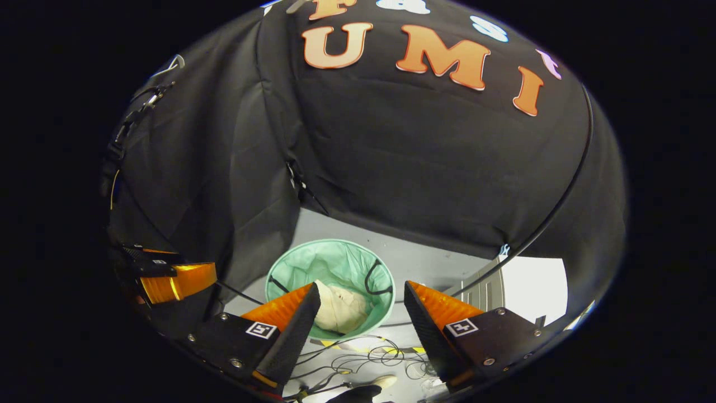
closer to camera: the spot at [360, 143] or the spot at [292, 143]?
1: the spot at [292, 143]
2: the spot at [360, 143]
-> 2
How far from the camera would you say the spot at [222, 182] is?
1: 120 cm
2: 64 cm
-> 2
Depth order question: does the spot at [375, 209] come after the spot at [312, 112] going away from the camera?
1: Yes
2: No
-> 1
